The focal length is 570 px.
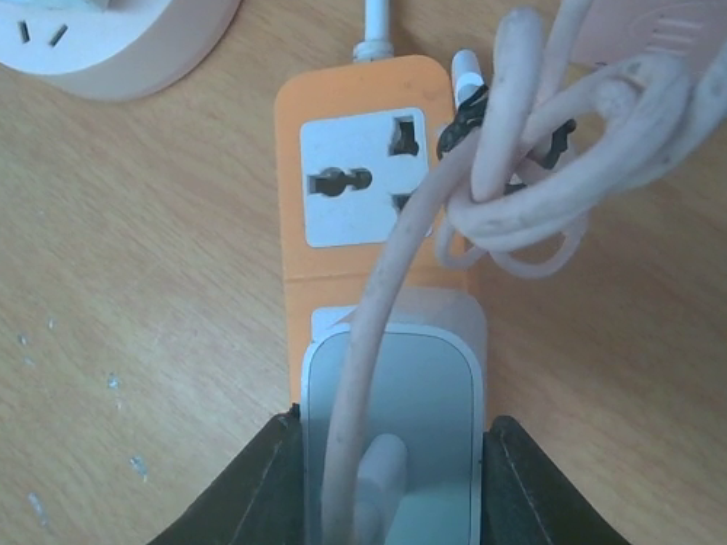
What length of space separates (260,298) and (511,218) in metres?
0.134

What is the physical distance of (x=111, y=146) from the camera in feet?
0.673

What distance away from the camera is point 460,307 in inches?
4.25

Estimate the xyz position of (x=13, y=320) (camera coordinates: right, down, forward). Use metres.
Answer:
(-0.129, 0.017, 0.216)

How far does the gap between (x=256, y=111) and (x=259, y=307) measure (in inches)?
2.55

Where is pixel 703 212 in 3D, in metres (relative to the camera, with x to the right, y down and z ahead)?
(0.093, -0.016, 0.151)

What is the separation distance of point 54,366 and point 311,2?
0.513 feet

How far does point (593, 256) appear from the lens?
15.9 cm

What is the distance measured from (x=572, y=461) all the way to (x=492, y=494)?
3.72 inches

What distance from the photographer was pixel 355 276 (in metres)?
0.148

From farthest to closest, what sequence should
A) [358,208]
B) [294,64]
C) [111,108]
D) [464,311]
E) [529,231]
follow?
[111,108] → [294,64] → [358,208] → [464,311] → [529,231]

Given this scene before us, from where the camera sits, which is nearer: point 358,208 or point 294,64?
point 358,208

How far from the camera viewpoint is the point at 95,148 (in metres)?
0.207

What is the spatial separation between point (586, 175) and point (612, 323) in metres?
0.113

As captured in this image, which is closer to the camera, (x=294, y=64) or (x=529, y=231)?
(x=529, y=231)

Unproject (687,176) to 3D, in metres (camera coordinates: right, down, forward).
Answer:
(0.089, -0.026, 0.152)

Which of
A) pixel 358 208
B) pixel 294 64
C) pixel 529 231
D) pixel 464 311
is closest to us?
pixel 529 231

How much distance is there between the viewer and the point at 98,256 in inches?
8.11

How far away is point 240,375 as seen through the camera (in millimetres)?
190

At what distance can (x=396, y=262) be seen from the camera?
0.243 feet

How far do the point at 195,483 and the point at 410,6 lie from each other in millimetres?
169

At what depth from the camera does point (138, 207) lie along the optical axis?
0.201 m

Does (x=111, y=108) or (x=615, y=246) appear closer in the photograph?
(x=615, y=246)
